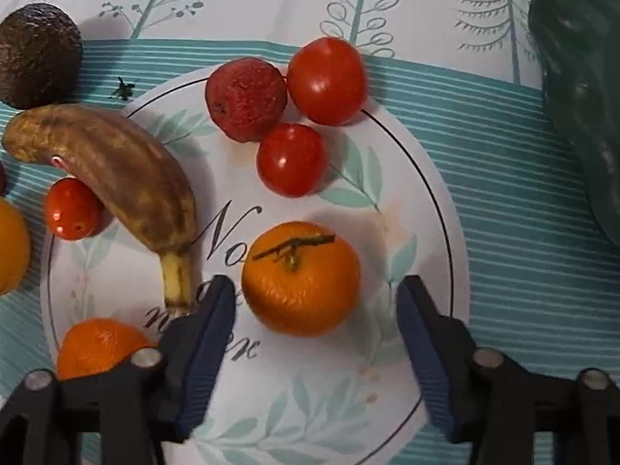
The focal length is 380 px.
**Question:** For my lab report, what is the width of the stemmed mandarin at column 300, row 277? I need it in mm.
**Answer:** 39

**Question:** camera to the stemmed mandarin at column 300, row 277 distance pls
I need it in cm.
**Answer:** 11.5

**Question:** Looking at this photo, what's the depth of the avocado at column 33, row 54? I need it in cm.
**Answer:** 14.6

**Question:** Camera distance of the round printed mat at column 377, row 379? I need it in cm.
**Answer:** 13.0

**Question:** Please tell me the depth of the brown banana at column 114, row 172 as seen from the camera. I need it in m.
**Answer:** 0.135

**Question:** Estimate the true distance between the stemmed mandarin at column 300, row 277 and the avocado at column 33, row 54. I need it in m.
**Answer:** 0.170

